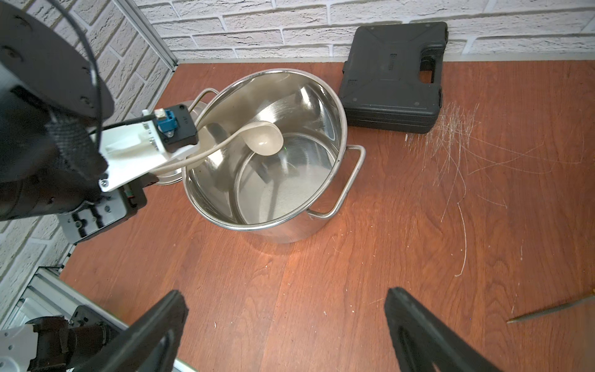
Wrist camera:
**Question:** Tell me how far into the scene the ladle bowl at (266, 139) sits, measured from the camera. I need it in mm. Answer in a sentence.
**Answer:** The depth of the ladle bowl at (266, 139) is 462mm.

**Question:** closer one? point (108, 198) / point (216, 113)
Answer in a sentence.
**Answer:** Of the two, point (108, 198) and point (216, 113), the one nearest the camera is point (108, 198).

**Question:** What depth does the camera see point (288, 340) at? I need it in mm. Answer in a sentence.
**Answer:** Measured from the camera, point (288, 340) is 352mm away.

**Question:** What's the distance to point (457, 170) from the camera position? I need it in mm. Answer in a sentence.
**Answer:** Looking through the camera, point (457, 170) is about 384mm away.

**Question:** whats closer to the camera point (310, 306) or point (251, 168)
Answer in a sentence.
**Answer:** Looking at point (310, 306) and point (251, 168), what sits nearer the lens is point (310, 306).

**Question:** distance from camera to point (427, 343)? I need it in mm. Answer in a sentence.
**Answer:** From the look of it, point (427, 343) is 74mm from the camera.

